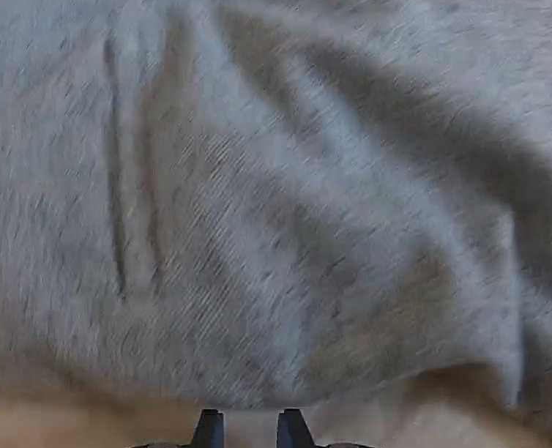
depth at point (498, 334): 6.2 in.
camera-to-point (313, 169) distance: 6.8 in.
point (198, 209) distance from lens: 6.6 in.
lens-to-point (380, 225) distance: 6.5 in.
